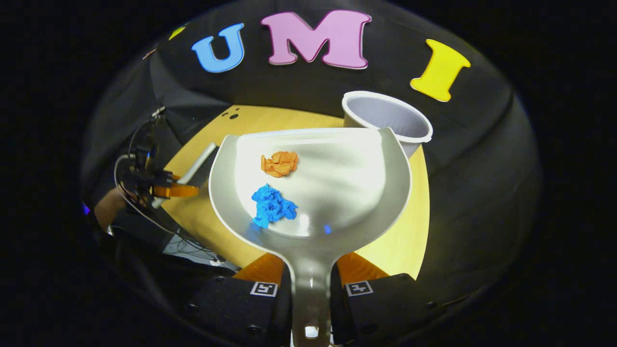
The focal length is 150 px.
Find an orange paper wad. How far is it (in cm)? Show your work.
Position in the image: (279, 164)
Endpoints: (261, 164), (297, 164)
Apparent size = 297 − 261 = 36 px
True size ≈ 4.3 cm
Depth = focal length × true size ÷ apparent size = 150 × 4.3 ÷ 36 = 17.9 cm
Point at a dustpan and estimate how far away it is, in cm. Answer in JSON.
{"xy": [337, 193], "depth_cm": 16.5}
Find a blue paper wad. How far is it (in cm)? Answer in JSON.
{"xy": [272, 206], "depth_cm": 15.7}
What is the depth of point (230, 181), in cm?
16.0
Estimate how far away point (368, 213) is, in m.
0.147
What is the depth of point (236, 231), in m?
0.114
